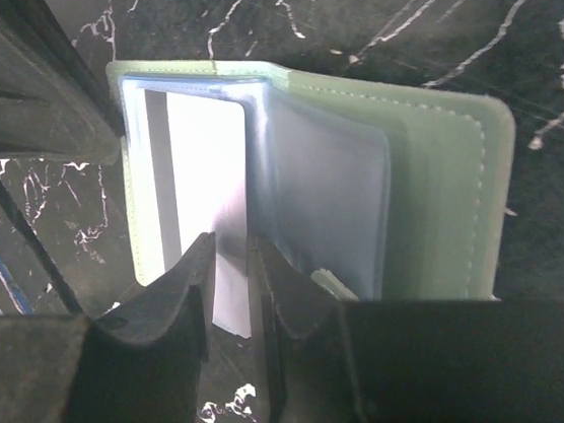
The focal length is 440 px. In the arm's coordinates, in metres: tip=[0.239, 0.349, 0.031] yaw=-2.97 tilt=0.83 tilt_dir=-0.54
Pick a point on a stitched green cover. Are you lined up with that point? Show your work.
Stitched green cover: at (449, 129)
Spot straight below the gripper: (243, 233)
Offset right in the picture ≈ 0.059 m
Offset up in the picture ≈ 0.046 m
Picture right, in the arm's axes = (cos(yaw), sin(yaw)) = (cos(-2.97), sin(-2.97)) = (-0.985, -0.171)
Picture up, in the arm's axes = (-sin(yaw), cos(yaw)) = (0.171, -0.985)
Move = offset right × picture right + offset up × picture up = 0.059 × (-0.985, -0.171) + 0.046 × (0.171, -0.985) = (-0.050, -0.055) m
Goal = tip + move = (0.239, 0.349) + (-0.050, -0.055) = (0.189, 0.294) m
Distance to move = √((-0.050)² + (-0.055)²) = 0.074 m
Lined up (within 0.02 m)? 0.074 ≥ 0.02, so no
